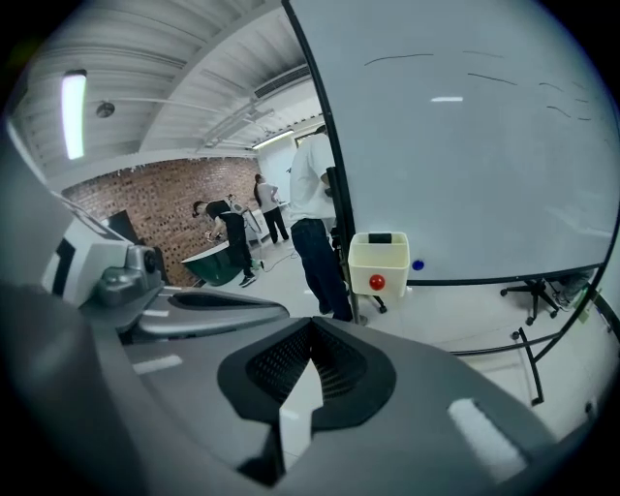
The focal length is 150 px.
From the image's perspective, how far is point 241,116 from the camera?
2.035 m

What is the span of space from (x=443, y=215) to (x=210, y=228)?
3.791 metres

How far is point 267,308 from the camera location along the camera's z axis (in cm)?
10.9

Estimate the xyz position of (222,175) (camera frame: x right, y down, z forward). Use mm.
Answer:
(-2325, -1821, 3284)

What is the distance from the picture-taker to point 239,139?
3084 mm

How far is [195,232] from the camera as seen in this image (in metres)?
2.636

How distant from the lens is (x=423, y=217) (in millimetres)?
260

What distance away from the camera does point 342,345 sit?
0.067 metres

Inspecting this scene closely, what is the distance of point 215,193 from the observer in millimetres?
3130

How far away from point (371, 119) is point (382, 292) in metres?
0.349

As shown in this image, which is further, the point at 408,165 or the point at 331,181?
the point at 331,181

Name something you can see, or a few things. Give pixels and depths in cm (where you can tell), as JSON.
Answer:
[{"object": "cream plastic whiteboard box", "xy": [395, 263], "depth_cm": 29.1}, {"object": "round red knob", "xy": [377, 282], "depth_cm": 26.8}, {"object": "large white whiteboard", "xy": [466, 145]}, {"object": "eraser", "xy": [379, 238], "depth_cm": 31.4}]

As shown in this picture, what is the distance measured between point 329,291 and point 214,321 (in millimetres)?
941

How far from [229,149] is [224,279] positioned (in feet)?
11.307

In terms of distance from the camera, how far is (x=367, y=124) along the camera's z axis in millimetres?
230

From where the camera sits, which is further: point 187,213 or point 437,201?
point 187,213

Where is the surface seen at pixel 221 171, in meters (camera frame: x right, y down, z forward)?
(-2.353, -1.925, 3.255)

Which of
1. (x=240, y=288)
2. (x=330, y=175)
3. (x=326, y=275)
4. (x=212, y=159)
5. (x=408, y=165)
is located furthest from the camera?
(x=212, y=159)
